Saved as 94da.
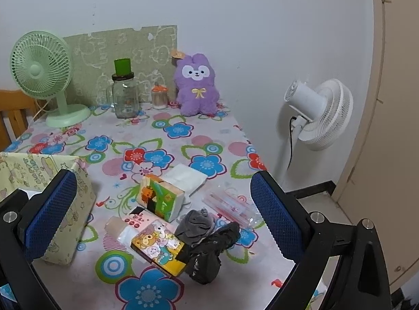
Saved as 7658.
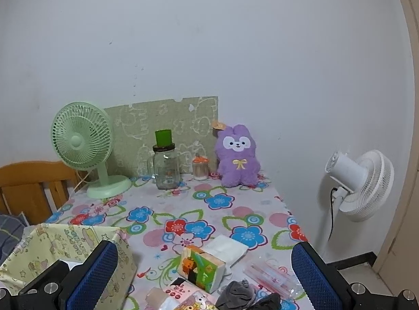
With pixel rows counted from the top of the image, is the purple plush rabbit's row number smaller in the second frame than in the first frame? no
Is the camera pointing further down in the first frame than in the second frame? yes
